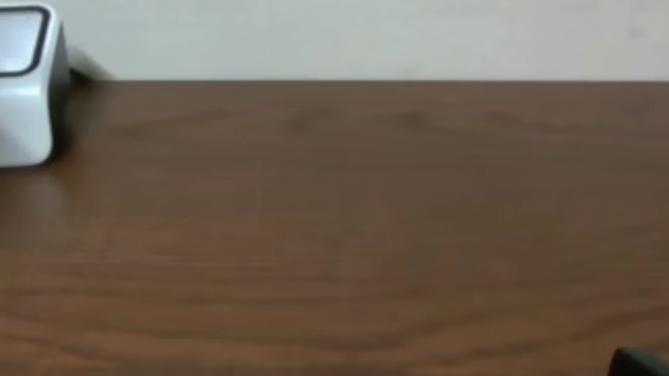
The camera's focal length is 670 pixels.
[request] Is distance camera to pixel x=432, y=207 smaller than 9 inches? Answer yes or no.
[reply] No
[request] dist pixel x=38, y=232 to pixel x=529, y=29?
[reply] Approximately 16.7 inches
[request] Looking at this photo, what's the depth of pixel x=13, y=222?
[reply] Approximately 16.0 inches
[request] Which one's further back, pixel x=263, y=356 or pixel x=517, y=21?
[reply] Pixel x=517, y=21
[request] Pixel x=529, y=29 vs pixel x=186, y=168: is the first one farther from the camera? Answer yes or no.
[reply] Yes
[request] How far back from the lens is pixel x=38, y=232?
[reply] Approximately 15.7 inches
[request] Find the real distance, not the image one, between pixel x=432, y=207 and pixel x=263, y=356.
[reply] Approximately 6.6 inches
